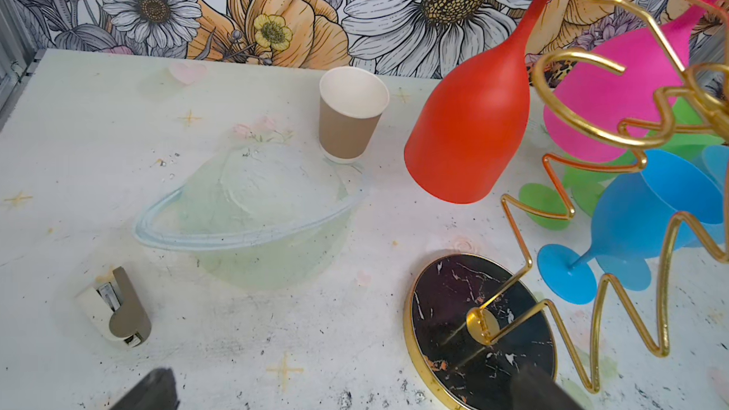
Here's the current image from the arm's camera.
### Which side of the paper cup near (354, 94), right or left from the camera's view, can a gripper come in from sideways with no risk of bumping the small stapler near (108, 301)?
right

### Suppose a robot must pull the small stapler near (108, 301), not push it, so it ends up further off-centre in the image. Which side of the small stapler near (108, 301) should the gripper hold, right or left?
left

